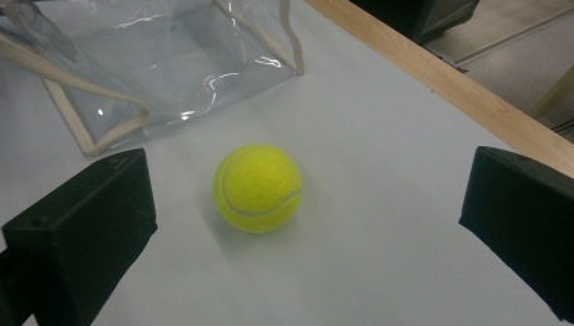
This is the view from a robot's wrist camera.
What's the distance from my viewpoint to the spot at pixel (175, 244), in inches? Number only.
9.6
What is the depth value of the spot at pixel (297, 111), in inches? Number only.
13.6
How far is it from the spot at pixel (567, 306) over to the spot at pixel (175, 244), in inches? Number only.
9.1
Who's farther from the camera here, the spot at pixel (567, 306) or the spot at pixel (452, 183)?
spot at pixel (452, 183)
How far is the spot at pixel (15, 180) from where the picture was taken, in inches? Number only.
10.5
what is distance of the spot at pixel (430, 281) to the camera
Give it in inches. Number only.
9.5
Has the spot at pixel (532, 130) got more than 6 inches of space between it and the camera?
yes
